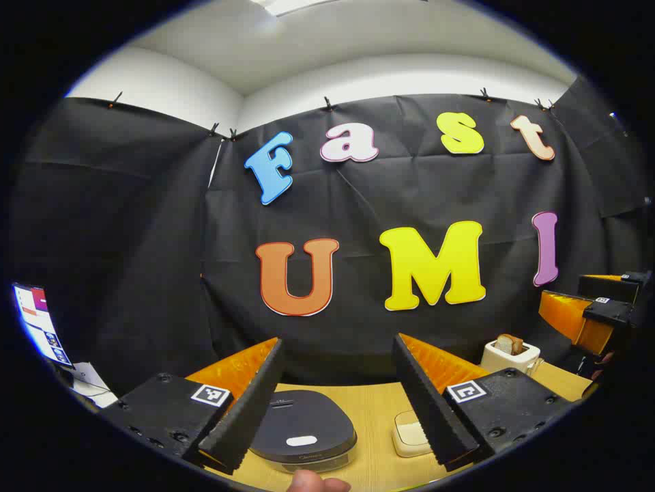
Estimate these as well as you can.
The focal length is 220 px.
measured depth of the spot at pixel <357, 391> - 55.5 cm
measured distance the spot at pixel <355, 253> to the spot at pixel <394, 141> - 47.6 cm
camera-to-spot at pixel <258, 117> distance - 128.9 cm
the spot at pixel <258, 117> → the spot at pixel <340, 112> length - 89.7 cm
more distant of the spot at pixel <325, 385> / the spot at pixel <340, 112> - the spot at pixel <340, 112>
